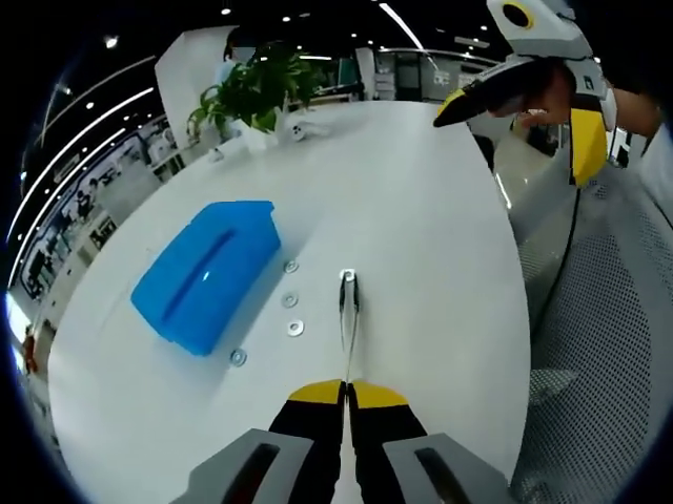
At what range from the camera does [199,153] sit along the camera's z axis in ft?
7.102

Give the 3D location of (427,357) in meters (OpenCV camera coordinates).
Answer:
(0.058, 0.064, 0.149)

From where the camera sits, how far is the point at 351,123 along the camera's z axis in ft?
2.122

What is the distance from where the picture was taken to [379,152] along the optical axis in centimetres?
41.1

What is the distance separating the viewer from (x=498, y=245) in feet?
0.694

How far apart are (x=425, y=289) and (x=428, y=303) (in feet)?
0.050

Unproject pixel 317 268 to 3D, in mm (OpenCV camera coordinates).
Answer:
(-32, -4, 219)

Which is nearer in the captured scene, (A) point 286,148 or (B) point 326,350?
(B) point 326,350

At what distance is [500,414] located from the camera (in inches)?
4.26

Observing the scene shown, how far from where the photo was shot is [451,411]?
0.394 feet

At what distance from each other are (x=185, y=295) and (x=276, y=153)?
1.470ft

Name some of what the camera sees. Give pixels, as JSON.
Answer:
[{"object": "container", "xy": [205, 274]}]

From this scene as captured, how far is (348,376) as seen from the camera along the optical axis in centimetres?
14.7

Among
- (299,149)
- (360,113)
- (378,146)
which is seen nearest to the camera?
(378,146)

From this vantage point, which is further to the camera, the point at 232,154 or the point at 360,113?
the point at 360,113

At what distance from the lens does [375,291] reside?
7.64 inches

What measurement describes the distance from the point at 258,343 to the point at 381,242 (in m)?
0.158

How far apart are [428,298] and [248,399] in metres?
0.171
